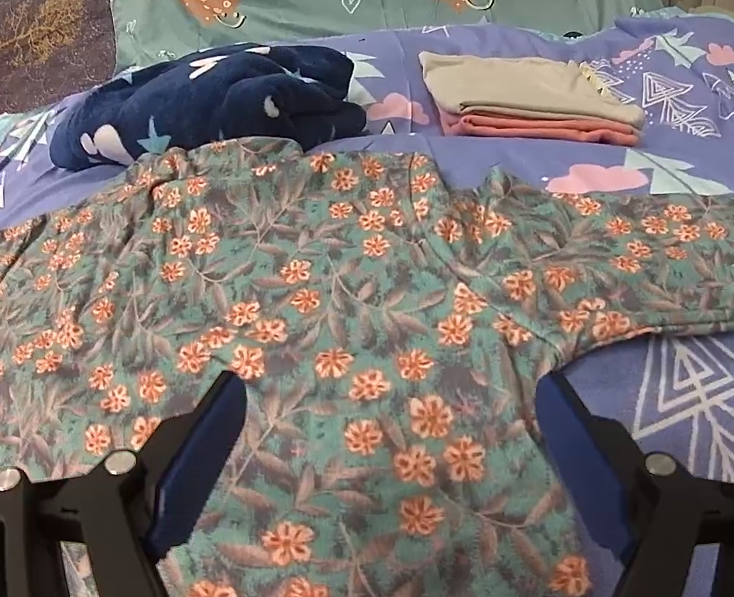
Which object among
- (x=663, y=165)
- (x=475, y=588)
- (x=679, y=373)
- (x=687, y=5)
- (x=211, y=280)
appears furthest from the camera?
(x=687, y=5)

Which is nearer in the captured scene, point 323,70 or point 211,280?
point 211,280

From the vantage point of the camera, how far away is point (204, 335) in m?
0.220

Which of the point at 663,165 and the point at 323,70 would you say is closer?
the point at 663,165

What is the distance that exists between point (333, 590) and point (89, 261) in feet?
0.869

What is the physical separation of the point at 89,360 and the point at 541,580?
0.802 feet

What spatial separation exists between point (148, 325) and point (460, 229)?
0.615 feet

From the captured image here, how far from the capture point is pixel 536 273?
0.726ft

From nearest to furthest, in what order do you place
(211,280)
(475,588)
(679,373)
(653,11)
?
(475,588)
(679,373)
(211,280)
(653,11)

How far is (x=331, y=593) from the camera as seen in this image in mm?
132

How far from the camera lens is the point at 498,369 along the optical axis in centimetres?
18.9

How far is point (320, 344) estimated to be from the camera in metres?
0.213

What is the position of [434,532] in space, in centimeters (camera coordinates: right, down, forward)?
(2.4, 8.9, 14.7)

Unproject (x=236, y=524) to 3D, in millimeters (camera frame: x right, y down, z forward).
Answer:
(-52, 90, 150)

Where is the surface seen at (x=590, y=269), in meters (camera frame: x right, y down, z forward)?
(0.124, -0.014, 0.220)

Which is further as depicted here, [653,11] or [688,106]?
[653,11]

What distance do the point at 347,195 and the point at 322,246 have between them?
0.164 feet

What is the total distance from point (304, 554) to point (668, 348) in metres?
0.196

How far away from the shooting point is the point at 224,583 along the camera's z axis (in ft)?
0.441

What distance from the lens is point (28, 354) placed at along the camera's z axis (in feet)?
0.698

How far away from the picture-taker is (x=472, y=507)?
0.152 m

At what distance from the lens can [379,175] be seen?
0.964ft

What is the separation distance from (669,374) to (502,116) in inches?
11.51
